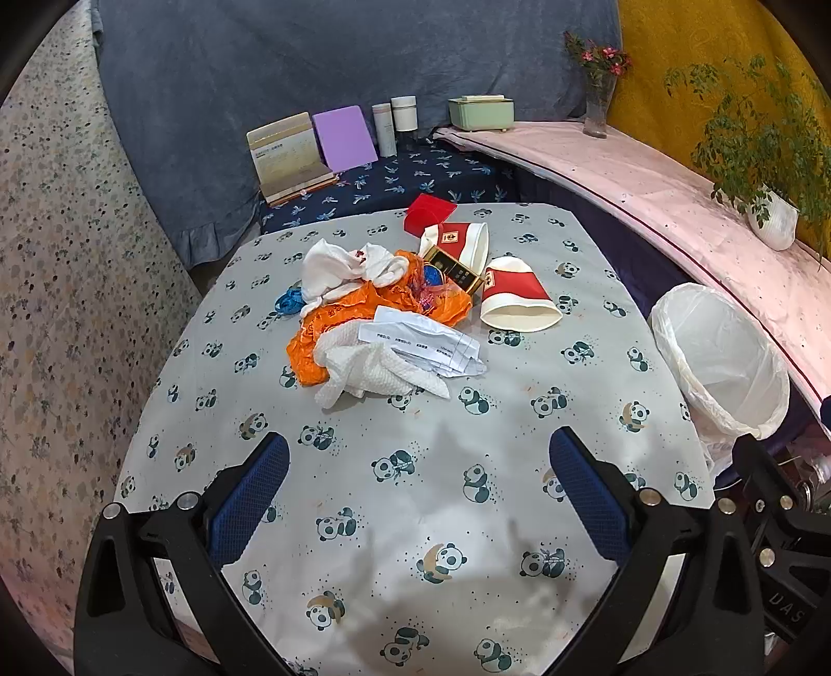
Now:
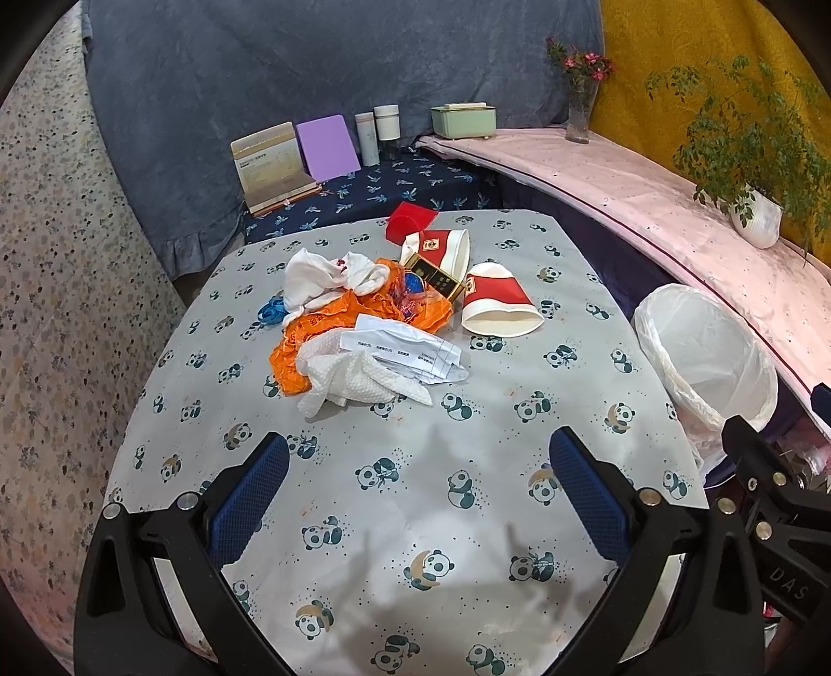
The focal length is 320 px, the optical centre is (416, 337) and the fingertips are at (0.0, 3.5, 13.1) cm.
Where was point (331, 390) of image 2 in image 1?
[349, 381]
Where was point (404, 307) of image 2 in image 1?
[422, 299]
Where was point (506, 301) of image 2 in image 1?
[525, 296]
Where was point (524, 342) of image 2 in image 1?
[542, 337]
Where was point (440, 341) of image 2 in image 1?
[459, 334]
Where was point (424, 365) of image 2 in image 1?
[442, 358]
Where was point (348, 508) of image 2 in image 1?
[363, 500]
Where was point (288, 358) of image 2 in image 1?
[305, 348]
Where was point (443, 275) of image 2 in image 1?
[462, 268]
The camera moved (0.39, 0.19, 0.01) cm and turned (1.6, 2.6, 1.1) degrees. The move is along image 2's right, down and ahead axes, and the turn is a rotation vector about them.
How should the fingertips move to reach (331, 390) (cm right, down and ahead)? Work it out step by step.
Match in image 1: (349, 381)
Lens distortion: small
Without the rotation = (349, 381) rotated by (-1.6, -2.6, -1.1) degrees = (334, 392)
Shift in x = 334 - 331 = 3 px, too small to triangulate
Depth: about 28.1 cm
Right of the camera: about -7.7 cm
Down from the camera: about 4.7 cm
Offset = (right, down, depth) - fingertips = (-7.7, 4.7, 28.1) - (0.0, 3.5, 13.1) = (-7.7, 1.2, 15.0) cm
Between the fingers? no
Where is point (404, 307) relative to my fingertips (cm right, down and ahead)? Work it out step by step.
Match in image 1: (422, 299)
Lens distortion: small
Without the rotation = (422, 299) rotated by (-1.6, -2.6, -1.1) degrees = (407, 308)
Shift in x = 407 - 404 = 3 px, too small to triangulate
Depth: about 36.9 cm
Right of the camera = (x - centre x) * depth / focal length = (404 - 416) * 36.9 / 320 = -1.4 cm
Down from the camera = (y - centre y) * depth / focal length = (307 - 337) * 36.9 / 320 = -3.5 cm
Offset = (right, down, depth) - fingertips = (-1.4, -3.5, 36.9) - (0.0, 3.5, 13.1) = (-1.4, -7.0, 23.8) cm
Between the fingers? no
